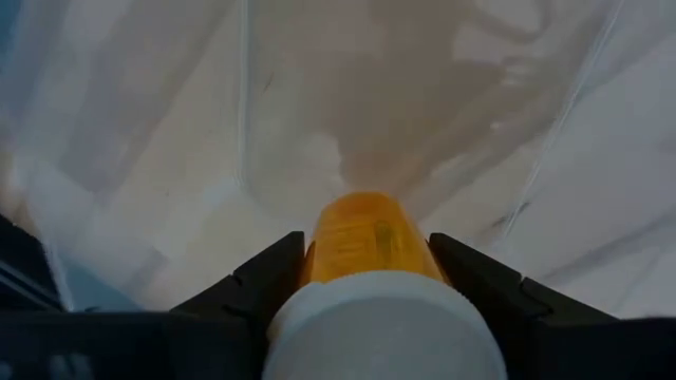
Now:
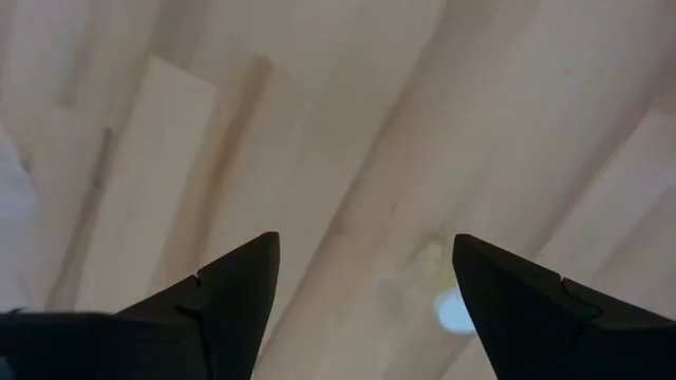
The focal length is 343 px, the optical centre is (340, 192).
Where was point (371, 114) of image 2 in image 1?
out of view
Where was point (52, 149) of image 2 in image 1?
[582, 206]
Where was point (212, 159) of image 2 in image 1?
out of view
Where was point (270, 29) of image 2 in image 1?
out of view
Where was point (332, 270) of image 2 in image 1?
out of view
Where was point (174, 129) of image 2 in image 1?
out of view
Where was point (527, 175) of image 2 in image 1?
out of view
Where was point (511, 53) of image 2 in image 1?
out of view
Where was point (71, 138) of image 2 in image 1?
[623, 203]
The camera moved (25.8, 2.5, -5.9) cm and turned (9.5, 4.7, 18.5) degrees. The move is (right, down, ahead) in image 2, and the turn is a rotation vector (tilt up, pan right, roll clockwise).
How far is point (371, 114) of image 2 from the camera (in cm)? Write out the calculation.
In image 1: out of view, so can't triangulate
Depth by eye: about 20.3 cm
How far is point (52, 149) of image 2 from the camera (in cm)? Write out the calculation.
In image 1: (582, 206)
Lens distortion: small
Corrected for the turn = (582, 206) rotated by (-9.5, -4.7, -18.5) degrees = (544, 191)
Parallax in x = 544 - 52 = 492 px
Pixels from centre = 544 - 340 = 204 px
Depth = (focal length * move right - pixels from centre * move ahead) / parallax = (343 * 25.8 - 204 * (-5.9)) / 492 = (8849.4 - (-1203.6)) / 492 = 10053 / 492 = 20.4 cm
